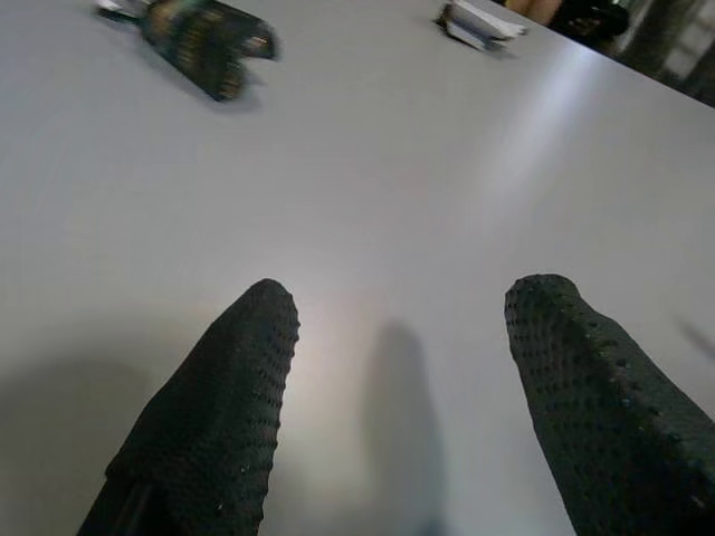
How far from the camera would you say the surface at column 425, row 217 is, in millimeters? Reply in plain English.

The surface at column 425, row 217 sits 190 mm from the camera.

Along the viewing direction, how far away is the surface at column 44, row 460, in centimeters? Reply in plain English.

The distance from the camera to the surface at column 44, row 460 is 9 cm.

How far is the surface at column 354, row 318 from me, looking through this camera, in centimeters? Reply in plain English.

In this image, the depth of the surface at column 354, row 318 is roughly 14 cm.

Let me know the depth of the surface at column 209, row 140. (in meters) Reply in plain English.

Along the camera's viewing axis, the surface at column 209, row 140 is 0.18 m out.

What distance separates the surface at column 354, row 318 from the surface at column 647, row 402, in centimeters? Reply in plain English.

The surface at column 647, row 402 lies at a distance from the surface at column 354, row 318 of about 9 cm.

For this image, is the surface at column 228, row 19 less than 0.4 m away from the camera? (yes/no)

yes

